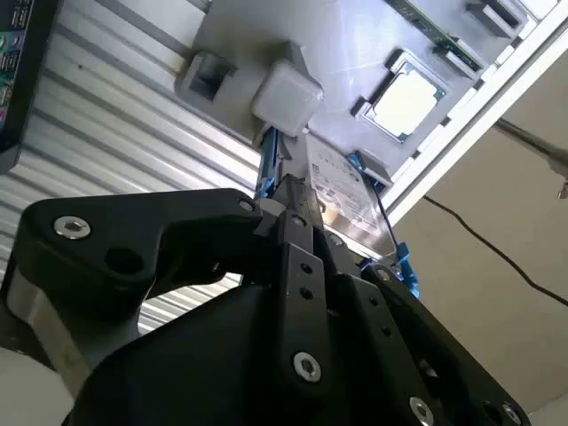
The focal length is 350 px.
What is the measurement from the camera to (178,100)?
32.3 centimetres

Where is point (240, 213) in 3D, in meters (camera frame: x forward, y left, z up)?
(0.106, 0.013, -0.001)

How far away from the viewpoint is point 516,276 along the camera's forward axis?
158.1 cm

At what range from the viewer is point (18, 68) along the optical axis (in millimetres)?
295

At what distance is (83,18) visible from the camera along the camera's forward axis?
0.288 metres

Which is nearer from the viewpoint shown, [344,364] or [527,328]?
[344,364]

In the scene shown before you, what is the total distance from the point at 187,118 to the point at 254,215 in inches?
9.84

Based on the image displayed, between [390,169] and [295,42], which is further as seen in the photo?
[390,169]

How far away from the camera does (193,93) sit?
0.288 meters

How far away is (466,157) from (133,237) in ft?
4.429

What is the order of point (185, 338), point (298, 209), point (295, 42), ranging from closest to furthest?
1. point (185, 338)
2. point (298, 209)
3. point (295, 42)

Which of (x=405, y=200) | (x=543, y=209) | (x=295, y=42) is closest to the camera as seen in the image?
(x=295, y=42)

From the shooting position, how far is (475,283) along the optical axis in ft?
5.234

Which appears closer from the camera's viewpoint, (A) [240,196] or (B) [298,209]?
(A) [240,196]

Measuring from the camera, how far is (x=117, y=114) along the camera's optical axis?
12.89 inches

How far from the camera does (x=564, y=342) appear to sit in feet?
6.128

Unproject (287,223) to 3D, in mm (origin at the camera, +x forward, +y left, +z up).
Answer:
(117, -2, -4)

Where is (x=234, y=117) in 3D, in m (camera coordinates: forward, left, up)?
(0.324, 0.044, 0.086)

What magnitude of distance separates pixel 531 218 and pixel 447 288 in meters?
0.458

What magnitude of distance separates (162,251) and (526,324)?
2196 millimetres

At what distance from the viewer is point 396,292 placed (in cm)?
10.9

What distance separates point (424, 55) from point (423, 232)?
4.046ft

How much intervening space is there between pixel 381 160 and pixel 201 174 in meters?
0.180
